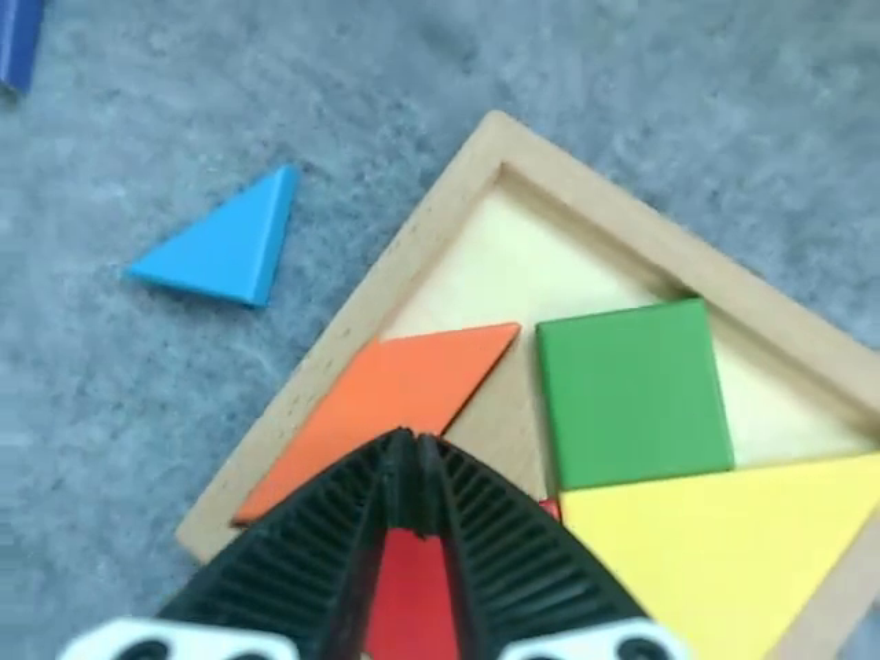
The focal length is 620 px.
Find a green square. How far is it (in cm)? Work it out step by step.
Location: (633, 392)
Edges: (546, 410), (720, 382)
Size in pixels = √((720 - 546)² + (410 - 382)²) = 176 px
Actual size ≈ 3.5 cm
Distance = focal length × actual size / size in pixels = 620 × 3.5 / 176 = 12.3 cm
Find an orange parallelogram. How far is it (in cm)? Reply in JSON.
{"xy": [392, 398], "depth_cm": 13.3}
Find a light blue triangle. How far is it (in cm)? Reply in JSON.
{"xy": [222, 248], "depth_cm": 14.1}
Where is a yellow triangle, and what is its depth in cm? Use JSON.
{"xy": [717, 552], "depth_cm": 12.1}
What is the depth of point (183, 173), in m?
0.153
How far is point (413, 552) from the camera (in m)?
0.128
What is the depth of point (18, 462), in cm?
15.0
